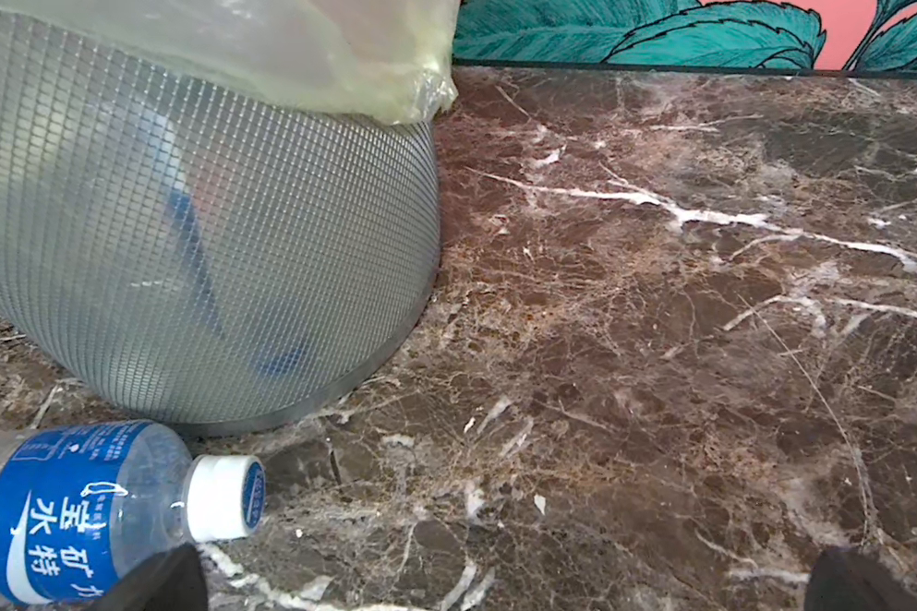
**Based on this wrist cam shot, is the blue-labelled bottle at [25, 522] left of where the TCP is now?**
Yep

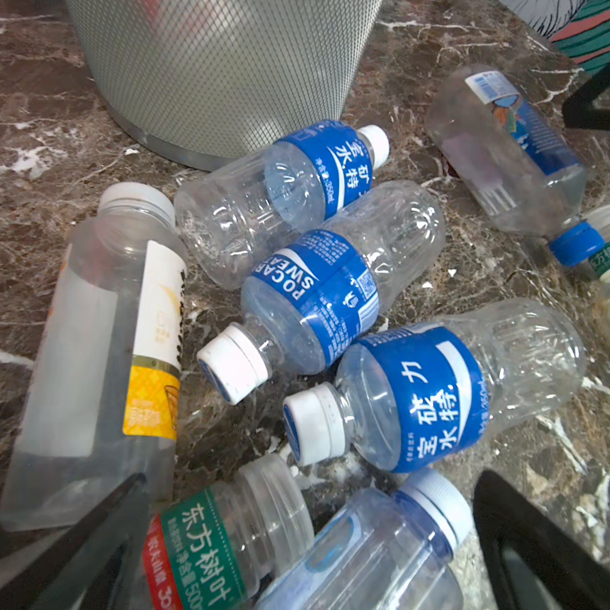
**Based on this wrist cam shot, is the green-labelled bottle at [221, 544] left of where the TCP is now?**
Yep

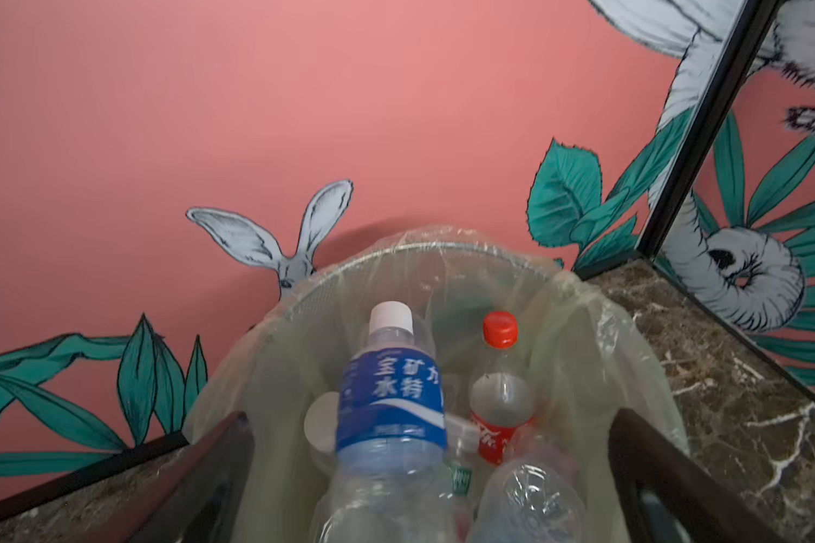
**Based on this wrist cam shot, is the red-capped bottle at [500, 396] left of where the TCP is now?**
Nope

